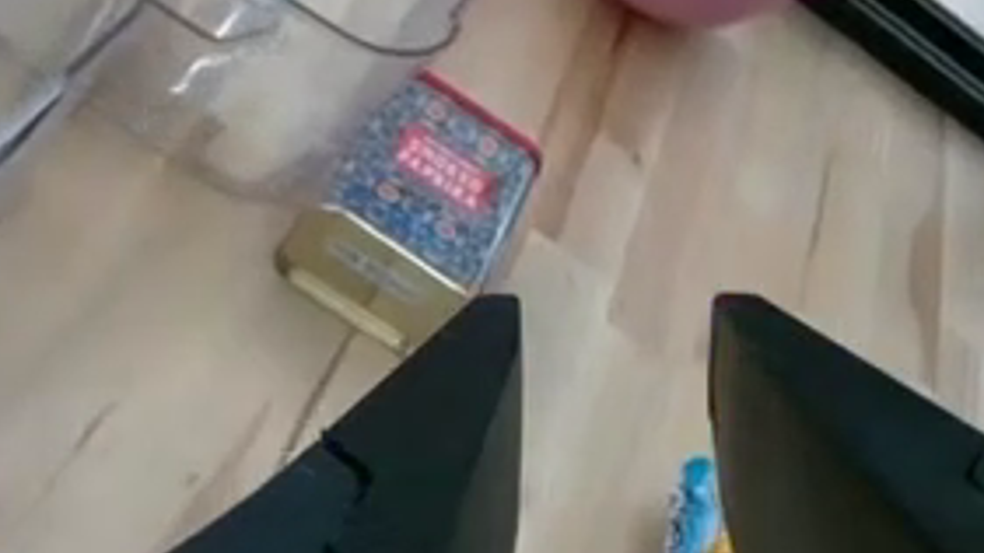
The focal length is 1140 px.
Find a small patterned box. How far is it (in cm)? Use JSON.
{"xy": [390, 253], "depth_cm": 36.9}
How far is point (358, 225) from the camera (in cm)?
36.7
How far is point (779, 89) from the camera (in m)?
0.621
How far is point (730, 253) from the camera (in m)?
0.524
